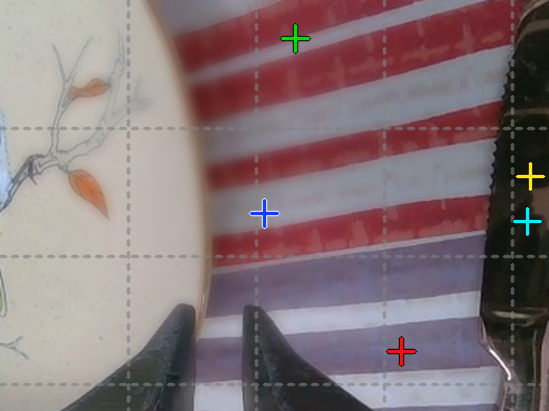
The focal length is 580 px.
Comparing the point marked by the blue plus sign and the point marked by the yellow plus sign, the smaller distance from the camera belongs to the point marked by the yellow plus sign.
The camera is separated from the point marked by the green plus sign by 18.2 cm.
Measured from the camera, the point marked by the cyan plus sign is 16.5 cm away.
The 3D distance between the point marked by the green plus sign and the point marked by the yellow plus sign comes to 7.9 cm.
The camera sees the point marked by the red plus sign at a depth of 18.1 cm.
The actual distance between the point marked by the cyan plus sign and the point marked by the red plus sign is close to 5.3 cm.
